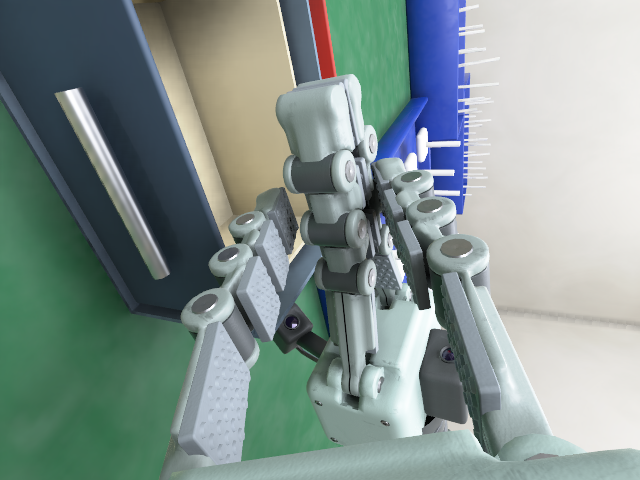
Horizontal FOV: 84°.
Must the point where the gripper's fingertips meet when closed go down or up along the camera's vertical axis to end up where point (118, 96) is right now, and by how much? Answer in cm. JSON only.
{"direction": "up", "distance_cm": 4.9}

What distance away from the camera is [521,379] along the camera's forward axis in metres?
0.07

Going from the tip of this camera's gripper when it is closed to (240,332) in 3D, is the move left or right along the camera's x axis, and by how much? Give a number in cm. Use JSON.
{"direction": "left", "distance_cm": 2.8}

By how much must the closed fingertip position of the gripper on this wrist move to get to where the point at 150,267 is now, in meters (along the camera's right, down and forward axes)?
(-0.089, 0.023, 0.028)

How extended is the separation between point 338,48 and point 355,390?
52.0cm

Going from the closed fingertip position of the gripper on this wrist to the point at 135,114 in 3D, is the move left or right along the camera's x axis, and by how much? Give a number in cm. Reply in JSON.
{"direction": "left", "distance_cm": 8.2}

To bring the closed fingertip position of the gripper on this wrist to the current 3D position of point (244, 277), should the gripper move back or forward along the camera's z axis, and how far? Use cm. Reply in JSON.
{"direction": "back", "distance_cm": 4.1}

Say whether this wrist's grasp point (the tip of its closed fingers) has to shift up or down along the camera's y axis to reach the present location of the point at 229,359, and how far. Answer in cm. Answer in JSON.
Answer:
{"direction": "down", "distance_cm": 4.1}

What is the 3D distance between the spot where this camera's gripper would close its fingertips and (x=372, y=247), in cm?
2.2

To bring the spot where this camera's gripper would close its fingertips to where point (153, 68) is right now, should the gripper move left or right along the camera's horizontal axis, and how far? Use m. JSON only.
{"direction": "left", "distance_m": 0.068}

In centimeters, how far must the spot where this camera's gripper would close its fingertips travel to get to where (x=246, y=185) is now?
16.6

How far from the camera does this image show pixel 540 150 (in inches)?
63.02

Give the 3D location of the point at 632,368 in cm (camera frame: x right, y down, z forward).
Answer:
(146.6, 60.3, 168.1)

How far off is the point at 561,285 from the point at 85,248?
2.23 m

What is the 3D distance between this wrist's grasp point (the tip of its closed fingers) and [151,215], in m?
0.10

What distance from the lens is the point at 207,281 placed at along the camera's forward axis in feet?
0.64

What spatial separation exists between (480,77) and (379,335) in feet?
5.51

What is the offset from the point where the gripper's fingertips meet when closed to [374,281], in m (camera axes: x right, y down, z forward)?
(0.018, 0.028, 0.003)

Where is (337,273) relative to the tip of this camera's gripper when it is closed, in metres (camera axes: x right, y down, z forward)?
(0.003, 0.024, 0.001)

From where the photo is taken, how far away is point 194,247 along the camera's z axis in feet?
0.60
